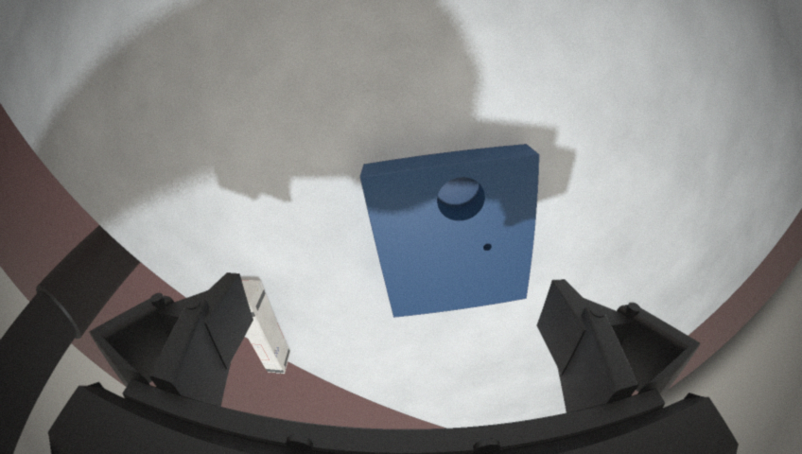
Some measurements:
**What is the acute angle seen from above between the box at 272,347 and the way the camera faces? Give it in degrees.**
1 degree

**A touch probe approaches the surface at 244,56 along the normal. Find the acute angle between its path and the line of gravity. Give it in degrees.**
0 degrees

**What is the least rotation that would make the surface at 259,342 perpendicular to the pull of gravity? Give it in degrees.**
0 degrees

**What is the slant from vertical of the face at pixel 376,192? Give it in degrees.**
90 degrees

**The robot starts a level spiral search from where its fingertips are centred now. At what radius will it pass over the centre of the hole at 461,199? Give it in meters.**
0.03 m

